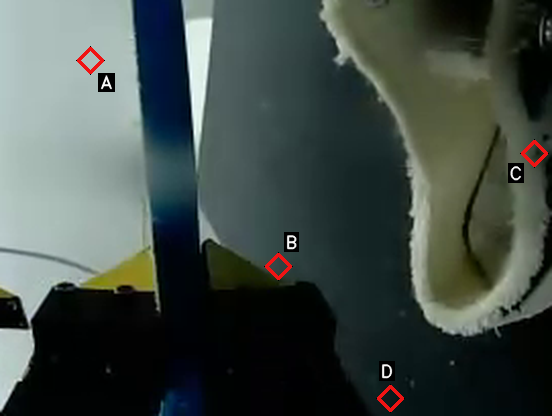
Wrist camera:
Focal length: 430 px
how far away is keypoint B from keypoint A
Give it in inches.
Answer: 47.9
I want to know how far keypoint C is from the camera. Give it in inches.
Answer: 3.5
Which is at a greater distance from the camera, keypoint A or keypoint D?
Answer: keypoint A
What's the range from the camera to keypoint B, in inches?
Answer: 16.7
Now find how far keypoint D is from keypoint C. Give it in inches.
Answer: 8.7
